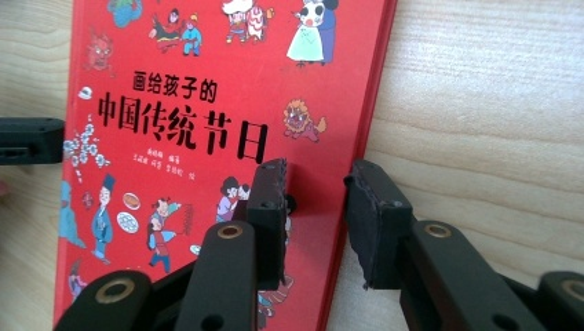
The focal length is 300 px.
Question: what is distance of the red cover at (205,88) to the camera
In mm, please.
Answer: 139

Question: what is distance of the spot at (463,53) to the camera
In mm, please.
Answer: 105

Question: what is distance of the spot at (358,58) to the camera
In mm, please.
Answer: 99

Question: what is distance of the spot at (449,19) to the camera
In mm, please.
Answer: 107

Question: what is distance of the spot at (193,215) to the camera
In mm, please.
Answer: 148

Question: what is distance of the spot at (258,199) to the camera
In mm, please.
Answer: 77

